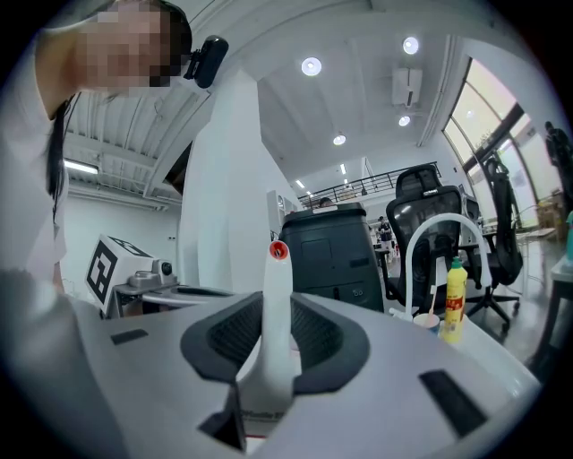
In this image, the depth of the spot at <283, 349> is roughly 0.3 ft.
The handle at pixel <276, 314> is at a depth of 0.3 ft.
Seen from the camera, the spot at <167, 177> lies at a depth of 7.0 ft.
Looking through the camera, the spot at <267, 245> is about 1.9 ft away.
